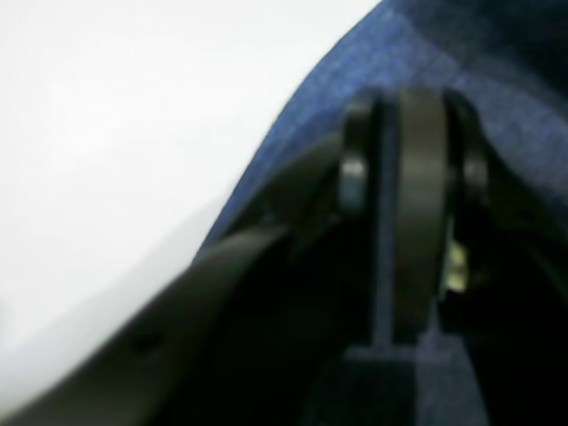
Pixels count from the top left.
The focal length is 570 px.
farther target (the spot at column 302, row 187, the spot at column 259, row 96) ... The spot at column 259, row 96
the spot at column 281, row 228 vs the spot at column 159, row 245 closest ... The spot at column 281, row 228
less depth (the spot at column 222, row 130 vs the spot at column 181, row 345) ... The spot at column 181, row 345
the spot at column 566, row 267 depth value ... 72 millimeters
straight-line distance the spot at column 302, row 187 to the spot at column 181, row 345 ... 36 millimeters
